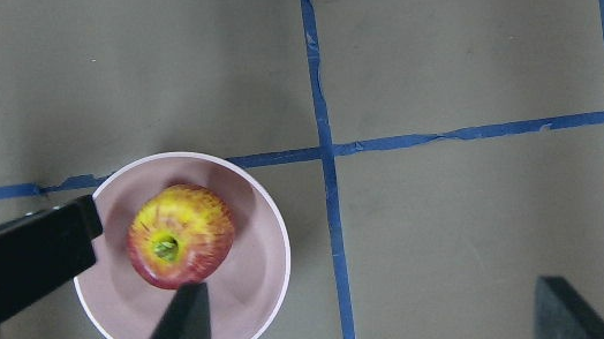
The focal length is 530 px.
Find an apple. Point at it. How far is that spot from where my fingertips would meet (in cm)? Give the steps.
Where the fingertips would meet: pixel (369, 295), depth ≈ 16.0 cm
Apple: pixel (181, 231), depth ≈ 36.3 cm
Forward = object depth - fingertip depth = 36.3 - 16.0 = 20.3 cm
Right of the fingertips ≈ -11.4 cm
Down from the fingertips ≈ 3.2 cm
Total distance = √(forward² + right² + down²) = √(20.3² + (-11.4)² + 3.2²) = 23.5 cm
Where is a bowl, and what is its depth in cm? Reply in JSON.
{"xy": [248, 286], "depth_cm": 43.0}
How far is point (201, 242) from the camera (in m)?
0.363
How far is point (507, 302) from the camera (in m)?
0.435
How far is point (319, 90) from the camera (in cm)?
42.9
